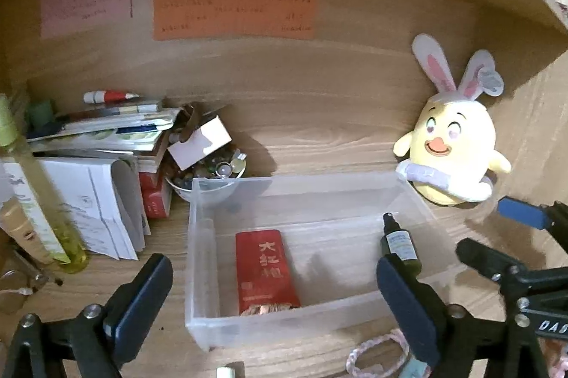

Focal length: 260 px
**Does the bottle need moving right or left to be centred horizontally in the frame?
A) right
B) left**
B)

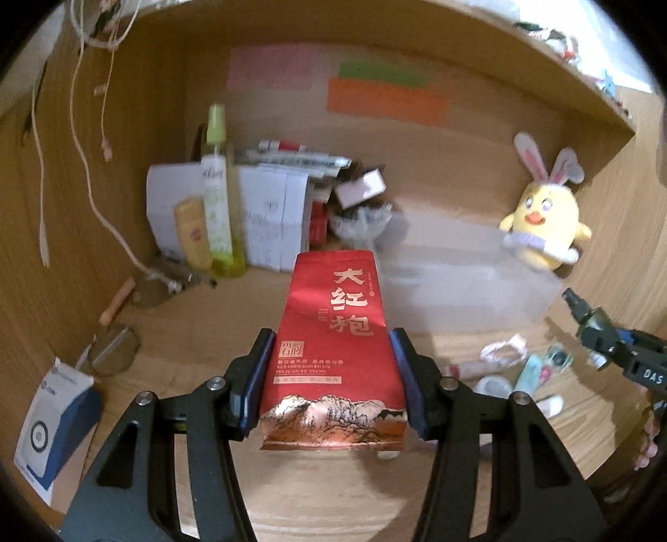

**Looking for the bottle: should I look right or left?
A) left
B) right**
A)

